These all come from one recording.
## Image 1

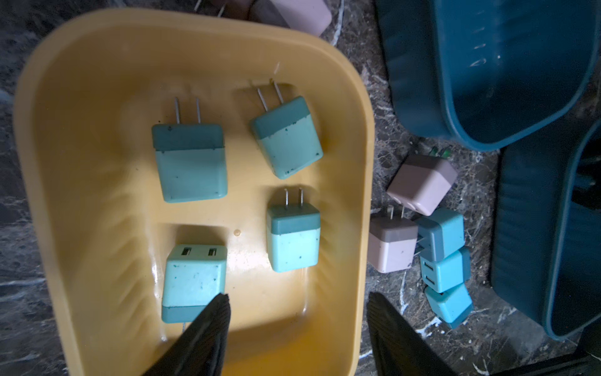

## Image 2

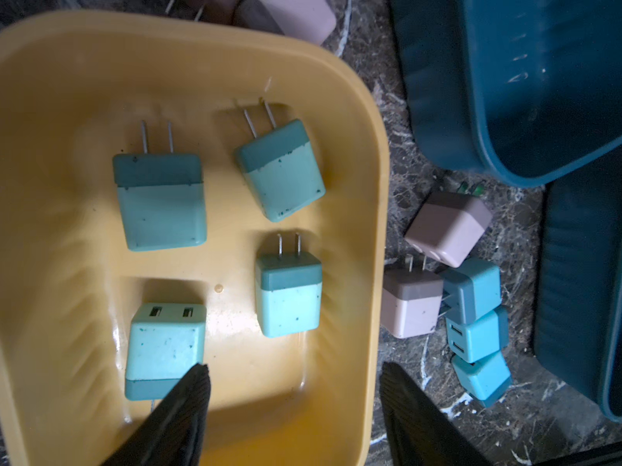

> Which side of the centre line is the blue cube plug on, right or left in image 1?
Left
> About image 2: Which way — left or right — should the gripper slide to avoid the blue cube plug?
Right
